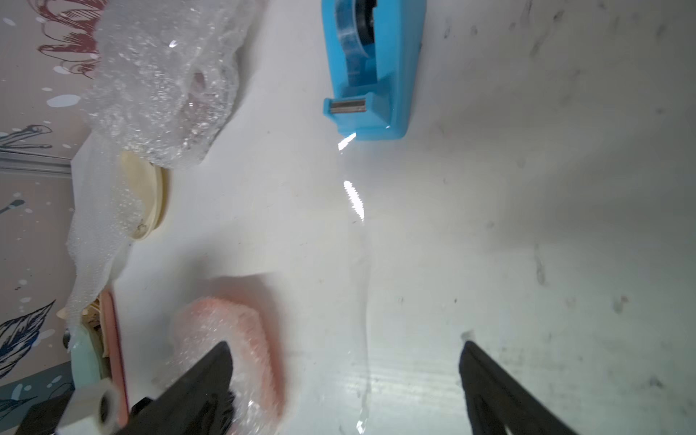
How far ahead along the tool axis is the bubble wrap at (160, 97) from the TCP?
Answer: Around 0.201 m.
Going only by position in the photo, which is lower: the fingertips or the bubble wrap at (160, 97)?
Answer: The fingertips.
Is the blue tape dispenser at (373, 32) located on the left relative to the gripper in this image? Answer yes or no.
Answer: No.
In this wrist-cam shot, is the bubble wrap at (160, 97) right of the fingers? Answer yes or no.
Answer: No.
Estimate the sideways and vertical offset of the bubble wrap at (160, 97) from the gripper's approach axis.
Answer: Left by 0.185 m, then up by 0.078 m.
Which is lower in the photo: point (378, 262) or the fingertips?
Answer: The fingertips.
